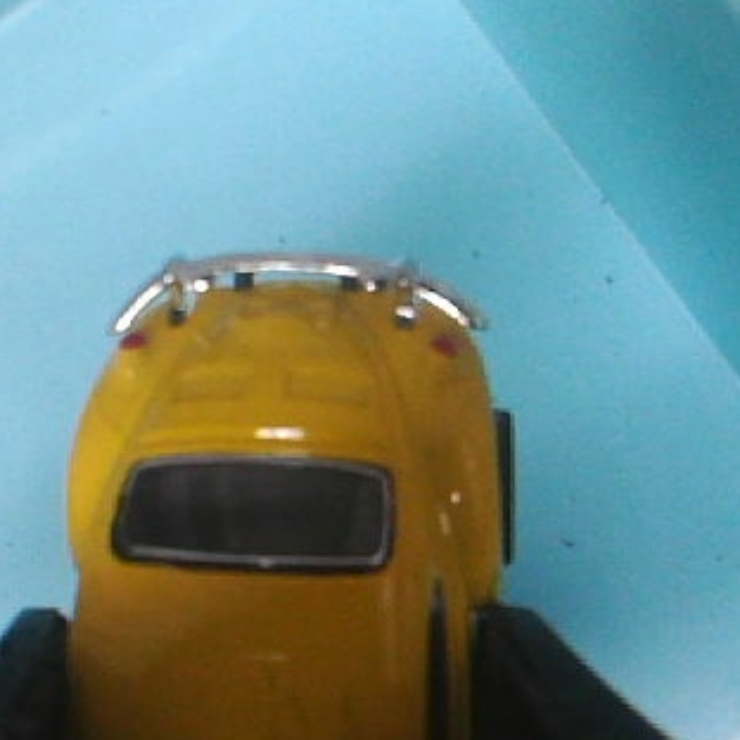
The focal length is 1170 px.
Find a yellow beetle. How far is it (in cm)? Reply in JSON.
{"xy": [285, 506], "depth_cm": 10.5}
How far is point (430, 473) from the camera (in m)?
0.112
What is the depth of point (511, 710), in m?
0.104
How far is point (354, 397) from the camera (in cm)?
11.0
